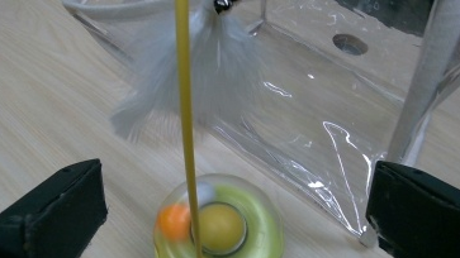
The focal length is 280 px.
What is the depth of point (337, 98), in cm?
32.5
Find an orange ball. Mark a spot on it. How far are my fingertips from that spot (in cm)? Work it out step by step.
Where the fingertips would meet: at (231, 167), depth ≈ 11.2 cm
Orange ball: at (174, 215), depth ≈ 18.2 cm
Forward = object depth − fingertip depth = 18.2 − 11.2 = 7.0 cm
Right of the fingertips ≈ -3.2 cm
Down from the fingertips ≈ 3.6 cm
Total distance = √(forward² + right² + down²) = √(7.0² + (-3.2)² + 3.6²) = 8.5 cm
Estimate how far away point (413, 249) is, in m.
0.074
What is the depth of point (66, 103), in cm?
29.2
